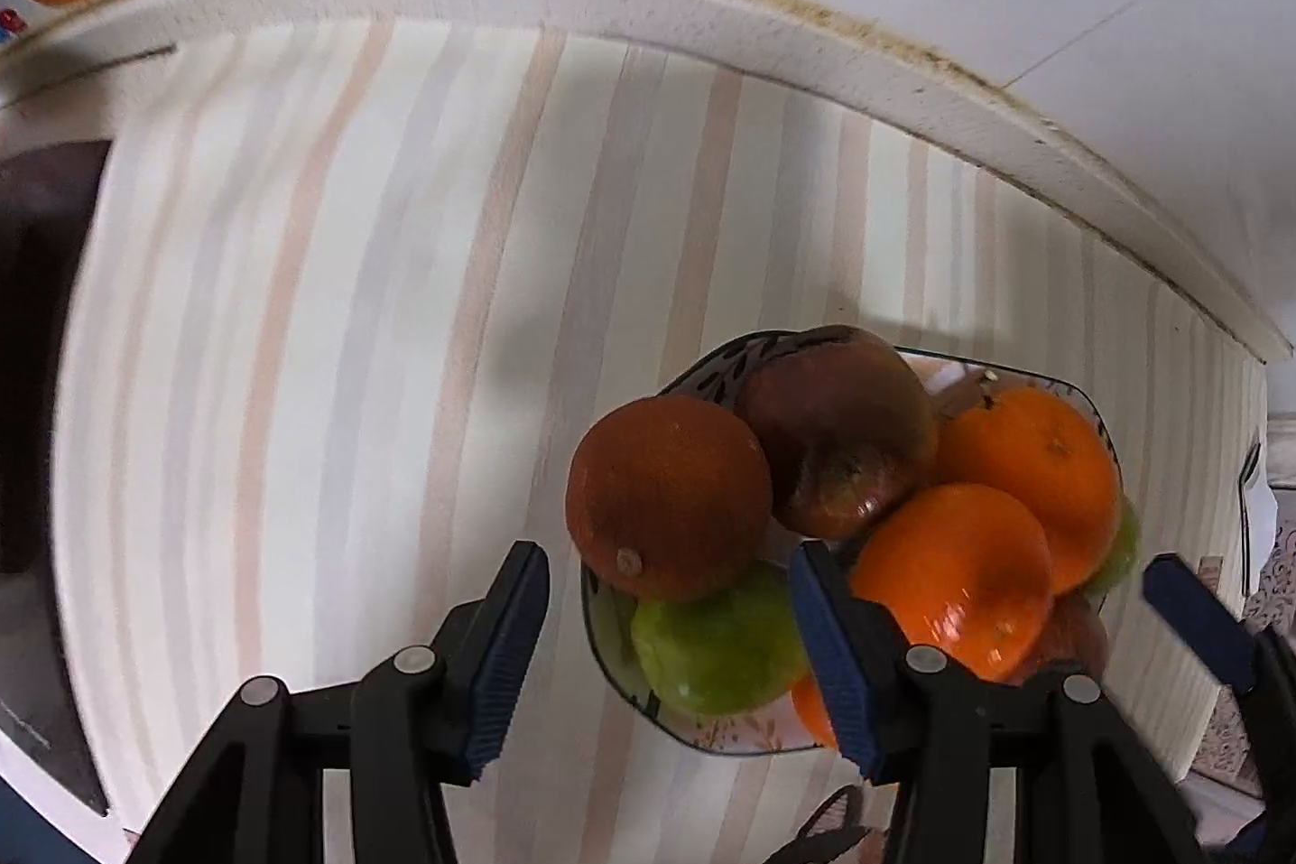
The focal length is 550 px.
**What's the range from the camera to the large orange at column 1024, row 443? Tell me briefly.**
Roughly 16.0 centimeters from the viewpoint.

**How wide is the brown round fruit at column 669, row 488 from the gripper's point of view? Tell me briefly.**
Probably around 5.0 centimeters.

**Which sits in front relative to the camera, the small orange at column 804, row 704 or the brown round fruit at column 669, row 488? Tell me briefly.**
The brown round fruit, by the look of it.

